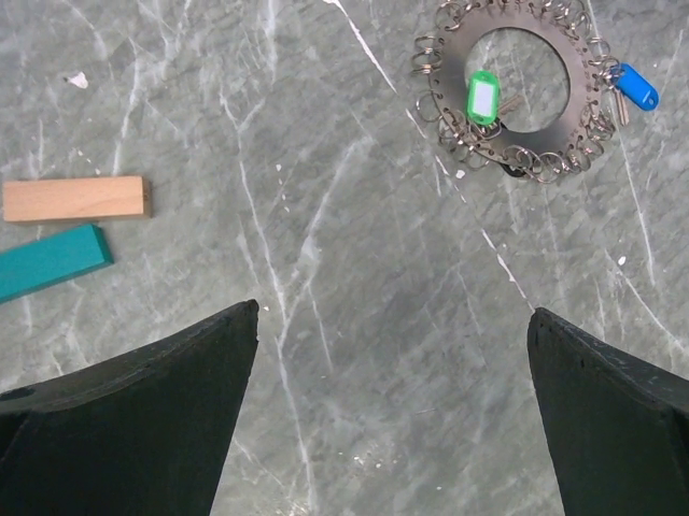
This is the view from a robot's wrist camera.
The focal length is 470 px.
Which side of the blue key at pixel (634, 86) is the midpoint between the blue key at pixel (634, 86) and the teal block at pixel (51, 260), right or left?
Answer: left
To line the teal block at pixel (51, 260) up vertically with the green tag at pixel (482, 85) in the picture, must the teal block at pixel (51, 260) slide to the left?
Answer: no
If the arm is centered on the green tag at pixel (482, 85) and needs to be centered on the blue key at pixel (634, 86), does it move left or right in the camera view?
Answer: right
